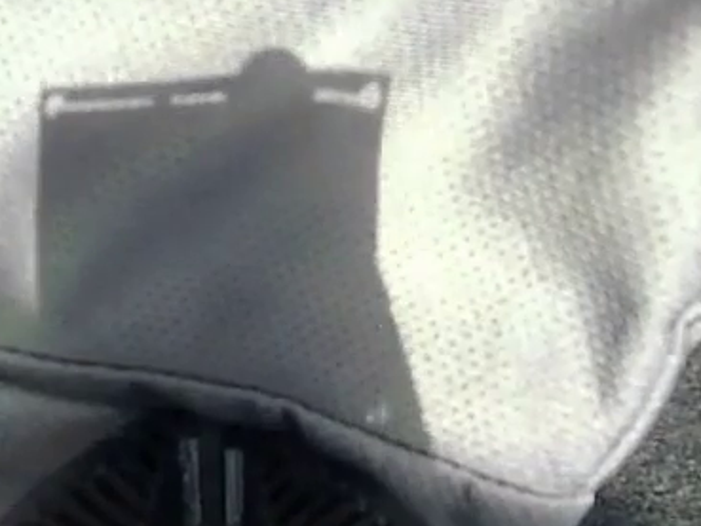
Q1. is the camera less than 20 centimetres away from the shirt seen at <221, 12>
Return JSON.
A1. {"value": true}

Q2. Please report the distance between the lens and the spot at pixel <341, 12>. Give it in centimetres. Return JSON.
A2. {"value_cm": 10.4}

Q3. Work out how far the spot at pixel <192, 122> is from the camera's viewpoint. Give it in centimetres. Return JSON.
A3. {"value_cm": 10.5}

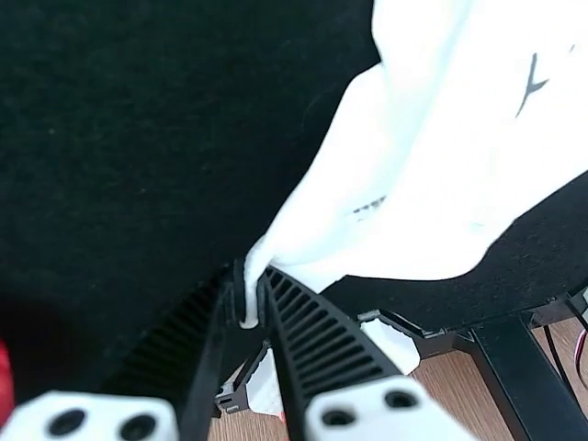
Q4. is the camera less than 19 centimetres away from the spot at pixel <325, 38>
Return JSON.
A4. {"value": true}

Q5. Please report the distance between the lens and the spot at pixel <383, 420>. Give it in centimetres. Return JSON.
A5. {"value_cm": 7.3}

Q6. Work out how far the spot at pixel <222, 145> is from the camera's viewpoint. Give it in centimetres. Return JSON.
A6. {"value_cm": 12.6}

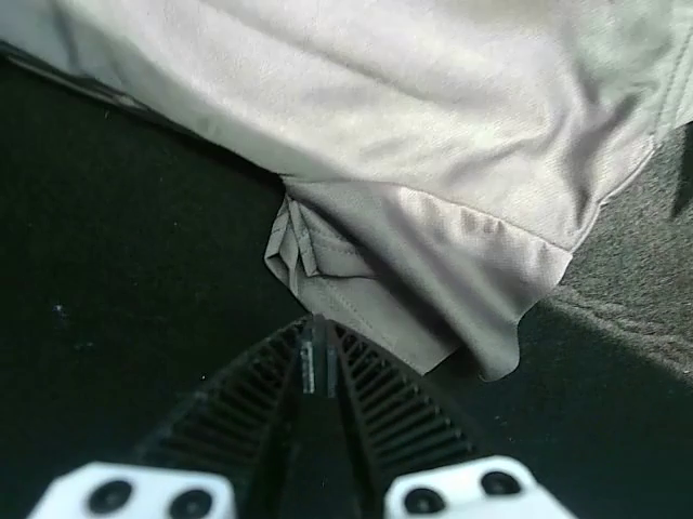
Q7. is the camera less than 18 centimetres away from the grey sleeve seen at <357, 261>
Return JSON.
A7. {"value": false}

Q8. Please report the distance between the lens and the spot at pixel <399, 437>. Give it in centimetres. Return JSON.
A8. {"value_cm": 9.0}

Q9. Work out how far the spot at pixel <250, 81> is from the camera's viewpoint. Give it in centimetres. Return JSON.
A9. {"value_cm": 20.6}

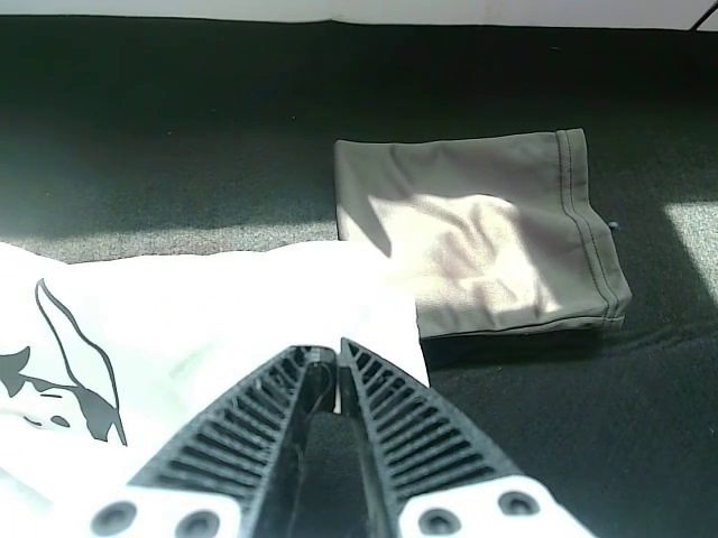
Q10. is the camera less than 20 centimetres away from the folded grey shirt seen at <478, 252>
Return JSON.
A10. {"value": false}

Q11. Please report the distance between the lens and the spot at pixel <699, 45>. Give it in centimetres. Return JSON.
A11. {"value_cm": 46.5}

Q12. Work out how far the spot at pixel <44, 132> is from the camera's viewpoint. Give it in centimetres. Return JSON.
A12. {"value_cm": 35.6}

